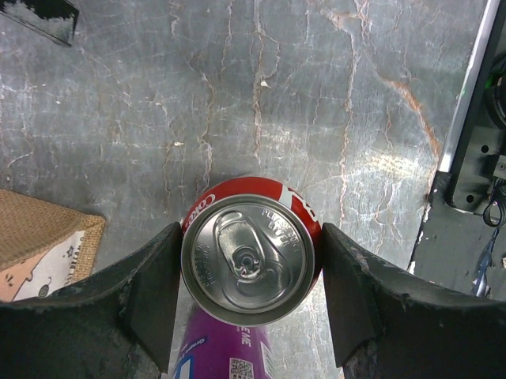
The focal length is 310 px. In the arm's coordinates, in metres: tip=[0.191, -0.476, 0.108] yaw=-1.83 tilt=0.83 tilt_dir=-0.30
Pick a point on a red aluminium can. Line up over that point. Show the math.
Red aluminium can: at (251, 256)
Spot straight below the gripper: (252, 228)
Error right in the picture: about -0.001 m
Error up in the picture: about -0.008 m
Picture right, in the arm's axes = (cos(yaw), sin(yaw)) = (cos(-1.83), sin(-1.83)) = (-0.256, -0.967)
Picture up, in the arm's axes = (-sin(yaw), cos(yaw)) = (0.967, -0.256)
Move = error right * picture right + error up * picture up = -0.001 * (-0.256, -0.967) + (-0.008) * (0.967, -0.256) = (-0.007, 0.003) m
Target = tip + move = (0.191, -0.476) + (-0.007, 0.003) = (0.184, -0.473) m
Distance to move = sqrt((-0.007)^2 + 0.003^2) = 0.008 m
Lined up to begin with (within 0.02 m)? 0.008 < 0.02, so yes
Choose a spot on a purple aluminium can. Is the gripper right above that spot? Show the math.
Purple aluminium can: at (218, 350)
Spot straight below the gripper: (252, 228)
Error right in the picture: about -0.020 m
Error up in the picture: about -0.074 m
Picture right, in the arm's axes = (cos(yaw), sin(yaw)) = (cos(-1.83), sin(-1.83)) = (-0.256, -0.967)
Picture up, in the arm's axes = (-sin(yaw), cos(yaw)) = (0.967, -0.256)
Move = error right * picture right + error up * picture up = -0.020 * (-0.256, -0.967) + (-0.074) * (0.967, -0.256) = (-0.066, 0.038) m
Target = tip + move = (0.191, -0.476) + (-0.066, 0.038) = (0.125, -0.438) m
Distance to move = sqrt((-0.066)^2 + 0.038^2) = 0.076 m
Lined up (within 0.02 m)? 0.076 >= 0.02, so no
